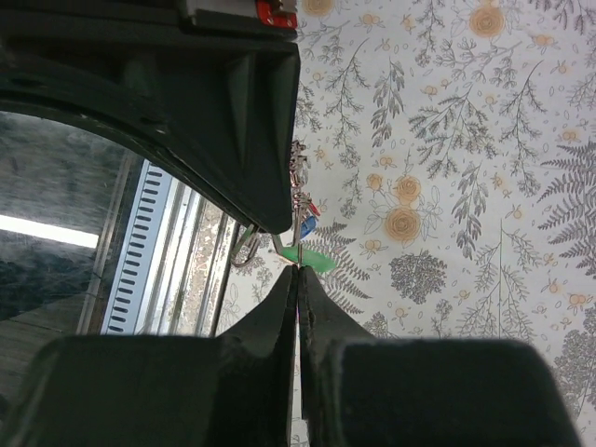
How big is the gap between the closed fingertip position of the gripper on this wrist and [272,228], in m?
0.03

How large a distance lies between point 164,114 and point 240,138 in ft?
0.12

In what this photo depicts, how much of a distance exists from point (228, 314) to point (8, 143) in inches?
13.99

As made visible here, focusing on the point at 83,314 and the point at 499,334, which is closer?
the point at 499,334

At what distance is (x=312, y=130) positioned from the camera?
42.9 centimetres

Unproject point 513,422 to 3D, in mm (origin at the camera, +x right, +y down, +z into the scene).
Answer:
(17, 16, 29)

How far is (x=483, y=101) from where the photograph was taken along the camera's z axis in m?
0.42

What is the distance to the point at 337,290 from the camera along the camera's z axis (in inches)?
16.13

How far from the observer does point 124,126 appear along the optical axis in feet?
0.40

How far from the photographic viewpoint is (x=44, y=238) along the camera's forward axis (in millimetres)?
441

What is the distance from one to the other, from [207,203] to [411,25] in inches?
12.70

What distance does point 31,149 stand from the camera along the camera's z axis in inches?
17.85

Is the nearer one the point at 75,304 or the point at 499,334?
the point at 499,334

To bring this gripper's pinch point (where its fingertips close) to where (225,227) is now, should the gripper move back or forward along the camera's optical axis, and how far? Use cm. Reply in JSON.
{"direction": "forward", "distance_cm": 27.7}

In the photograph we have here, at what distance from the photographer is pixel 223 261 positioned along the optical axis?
423mm

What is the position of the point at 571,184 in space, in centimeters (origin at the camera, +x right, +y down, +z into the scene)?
(30.0, -4.8, 40.0)

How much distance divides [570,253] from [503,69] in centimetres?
22.2

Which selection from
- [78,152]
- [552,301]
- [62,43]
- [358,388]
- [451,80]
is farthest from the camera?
[78,152]

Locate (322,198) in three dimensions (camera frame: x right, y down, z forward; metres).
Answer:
(0.025, -0.033, 0.420)

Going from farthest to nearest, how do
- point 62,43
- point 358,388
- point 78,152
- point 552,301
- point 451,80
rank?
point 78,152
point 451,80
point 552,301
point 62,43
point 358,388

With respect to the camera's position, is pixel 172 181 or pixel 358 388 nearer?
pixel 358 388

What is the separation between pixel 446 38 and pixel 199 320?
43.9 cm

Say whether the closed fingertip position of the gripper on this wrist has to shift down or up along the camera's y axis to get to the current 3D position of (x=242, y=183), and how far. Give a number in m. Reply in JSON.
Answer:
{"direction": "up", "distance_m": 0.036}

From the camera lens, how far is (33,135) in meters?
0.46

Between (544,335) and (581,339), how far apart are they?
0.04 meters

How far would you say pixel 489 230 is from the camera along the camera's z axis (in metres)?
0.40

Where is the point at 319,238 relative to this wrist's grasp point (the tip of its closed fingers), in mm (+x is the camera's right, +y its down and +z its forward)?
(22, -6, 267)
